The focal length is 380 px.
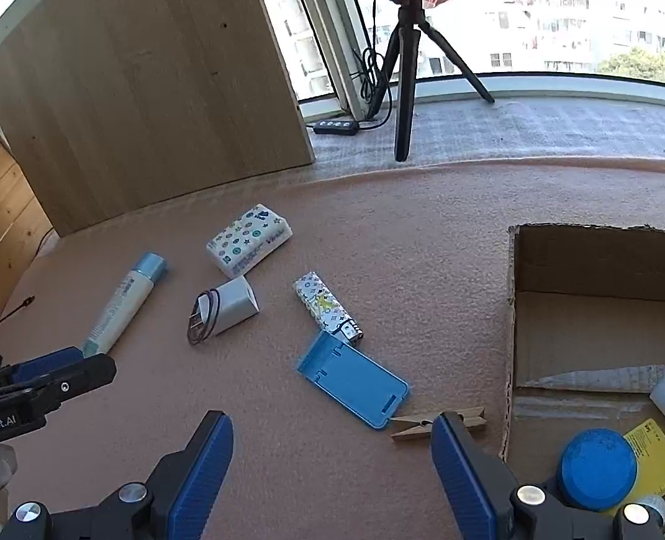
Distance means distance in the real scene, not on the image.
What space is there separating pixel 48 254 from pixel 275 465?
674mm

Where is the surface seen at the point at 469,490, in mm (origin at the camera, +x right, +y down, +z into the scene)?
(32, 50, 74)

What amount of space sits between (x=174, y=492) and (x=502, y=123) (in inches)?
19.98

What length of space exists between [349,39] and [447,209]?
284 mm

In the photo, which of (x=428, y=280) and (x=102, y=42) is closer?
(x=428, y=280)

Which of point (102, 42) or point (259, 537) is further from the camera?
point (102, 42)

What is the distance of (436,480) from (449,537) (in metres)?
0.037

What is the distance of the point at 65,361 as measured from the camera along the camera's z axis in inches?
8.93

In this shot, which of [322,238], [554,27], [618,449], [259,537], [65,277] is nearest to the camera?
[618,449]

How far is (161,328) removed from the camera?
354mm

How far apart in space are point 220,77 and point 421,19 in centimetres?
24.6

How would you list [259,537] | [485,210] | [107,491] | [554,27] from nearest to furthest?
[259,537], [107,491], [485,210], [554,27]

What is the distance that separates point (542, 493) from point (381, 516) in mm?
157

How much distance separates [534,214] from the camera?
0.313 m

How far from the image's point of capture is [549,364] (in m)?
0.216

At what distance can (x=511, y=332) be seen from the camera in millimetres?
178

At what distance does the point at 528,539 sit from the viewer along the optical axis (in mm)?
55

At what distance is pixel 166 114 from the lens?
1.490 ft

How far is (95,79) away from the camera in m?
0.423

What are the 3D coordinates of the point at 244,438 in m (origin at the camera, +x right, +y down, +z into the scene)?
(-0.064, 0.119, 0.249)

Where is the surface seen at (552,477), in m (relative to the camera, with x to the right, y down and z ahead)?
(0.129, 0.115, 0.170)

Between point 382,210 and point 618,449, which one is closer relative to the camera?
point 618,449

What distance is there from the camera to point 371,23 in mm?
459
